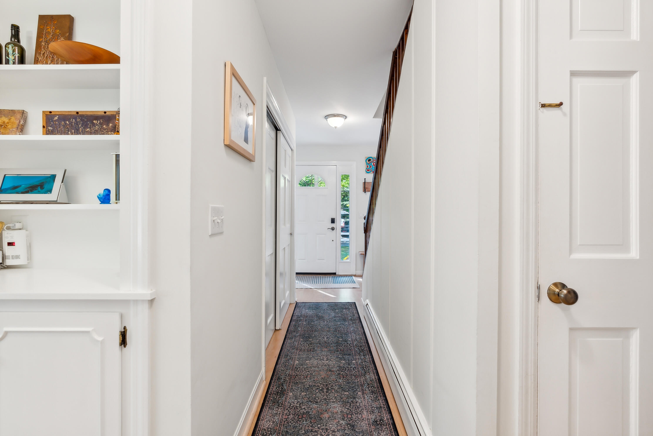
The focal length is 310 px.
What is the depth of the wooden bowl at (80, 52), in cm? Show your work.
Edge pixels: (51, 51), (118, 55)
True size ≈ 27.8 cm
Size in pixels = √((118 − 51)² + (55 − 51)²) = 67 px
Distance = focal length × true size ÷ size in pixels = 310 × 27.8 ÷ 67 = 128.6 cm
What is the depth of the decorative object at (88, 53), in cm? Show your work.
Edge pixels: (51, 51), (119, 56)
True size ≈ 28.2 cm
Size in pixels = √((119 − 51)² + (56 − 51)²) = 68 px
Distance = focal length × true size ÷ size in pixels = 310 × 28.2 ÷ 68 = 128.6 cm
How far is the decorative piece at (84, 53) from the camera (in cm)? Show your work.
Edge pixels: (54, 54), (116, 54)
True size ≈ 25.5 cm
Size in pixels = 116 − 54 = 62 px
Distance = focal length × true size ÷ size in pixels = 310 × 25.5 ÷ 62 = 127.5 cm
